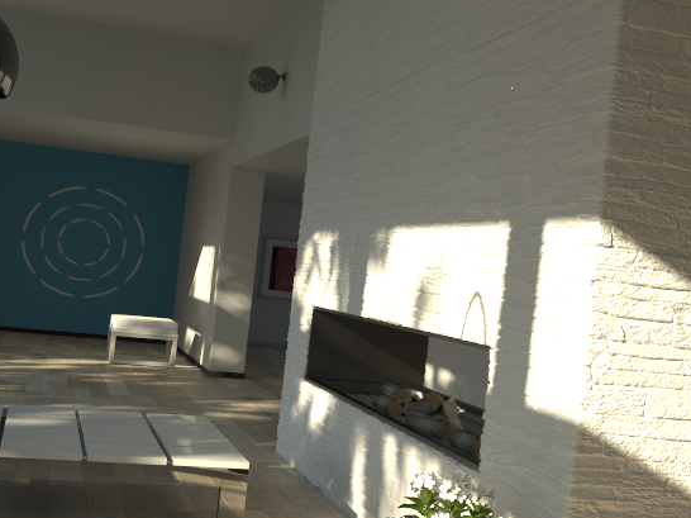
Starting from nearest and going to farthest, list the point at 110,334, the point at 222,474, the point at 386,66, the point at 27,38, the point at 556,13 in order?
the point at 556,13 < the point at 222,474 < the point at 386,66 < the point at 27,38 < the point at 110,334

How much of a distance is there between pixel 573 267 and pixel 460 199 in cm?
100

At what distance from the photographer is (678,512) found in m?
3.07

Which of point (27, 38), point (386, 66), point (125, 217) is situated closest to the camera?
point (386, 66)

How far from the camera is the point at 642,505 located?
9.97 ft

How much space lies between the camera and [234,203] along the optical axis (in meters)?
10.5

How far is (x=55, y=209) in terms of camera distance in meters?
13.4

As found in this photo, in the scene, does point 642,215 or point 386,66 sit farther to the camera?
point 386,66

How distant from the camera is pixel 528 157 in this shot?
349 cm

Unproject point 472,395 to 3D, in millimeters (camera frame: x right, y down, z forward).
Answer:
(1055, 1133, 9238)

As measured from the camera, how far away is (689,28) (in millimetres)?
3048

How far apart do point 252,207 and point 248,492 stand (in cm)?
550

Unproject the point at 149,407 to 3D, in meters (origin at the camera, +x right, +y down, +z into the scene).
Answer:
(-1.36, 1.04, 7.95)

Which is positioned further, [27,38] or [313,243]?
[27,38]

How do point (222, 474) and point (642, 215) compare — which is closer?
point (642, 215)

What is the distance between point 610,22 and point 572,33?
0.23 metres

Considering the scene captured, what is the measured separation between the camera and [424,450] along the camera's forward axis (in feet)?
13.5

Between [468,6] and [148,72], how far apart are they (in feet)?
21.5

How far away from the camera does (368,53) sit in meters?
5.52

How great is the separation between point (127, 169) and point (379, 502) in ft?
31.8

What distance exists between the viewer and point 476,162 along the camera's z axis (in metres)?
3.91

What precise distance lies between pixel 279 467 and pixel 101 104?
519cm

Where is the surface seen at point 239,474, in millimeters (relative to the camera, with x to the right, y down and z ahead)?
(-404, 826, 4329)
